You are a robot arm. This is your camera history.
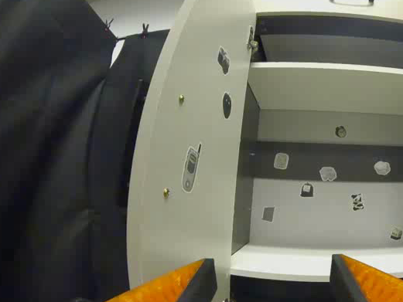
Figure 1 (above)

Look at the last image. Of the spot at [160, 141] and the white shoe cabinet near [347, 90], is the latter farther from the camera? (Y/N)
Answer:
Y
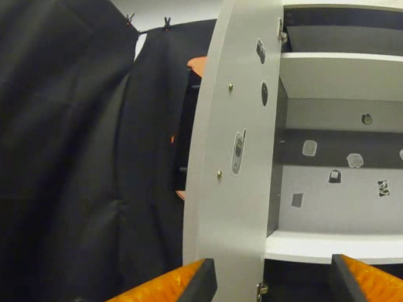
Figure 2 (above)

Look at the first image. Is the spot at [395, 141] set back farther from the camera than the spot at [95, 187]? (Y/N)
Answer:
N
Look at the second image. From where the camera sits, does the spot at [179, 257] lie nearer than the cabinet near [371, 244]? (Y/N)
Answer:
N
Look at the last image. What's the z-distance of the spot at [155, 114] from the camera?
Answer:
approximately 1.121 metres
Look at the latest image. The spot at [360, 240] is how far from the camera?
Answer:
approximately 0.453 metres
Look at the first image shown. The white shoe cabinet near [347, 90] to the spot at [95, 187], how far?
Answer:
approximately 1.016 metres
